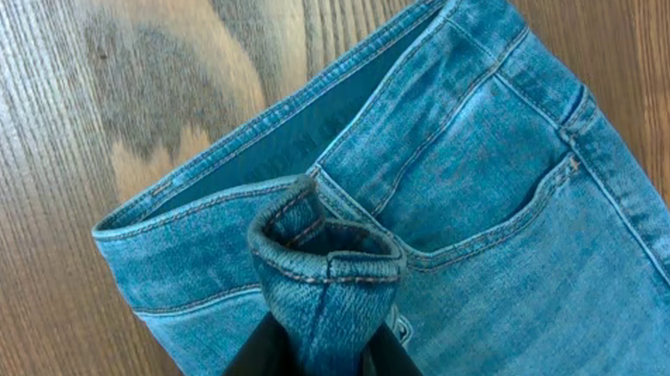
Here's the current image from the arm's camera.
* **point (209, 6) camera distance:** 204 mm
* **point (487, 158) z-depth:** 228 mm
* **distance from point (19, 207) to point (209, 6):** 125 mm
